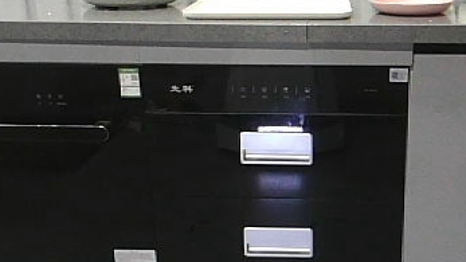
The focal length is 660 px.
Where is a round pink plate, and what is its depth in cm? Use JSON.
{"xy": [398, 3], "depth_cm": 155.7}
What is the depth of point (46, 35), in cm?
142.2
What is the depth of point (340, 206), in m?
1.536
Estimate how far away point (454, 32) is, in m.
1.378
